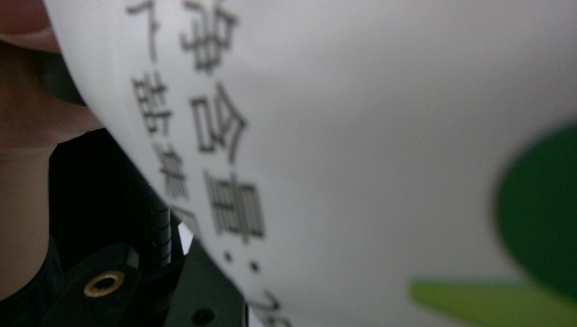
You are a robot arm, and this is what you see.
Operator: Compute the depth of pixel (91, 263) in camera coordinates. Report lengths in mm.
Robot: 266
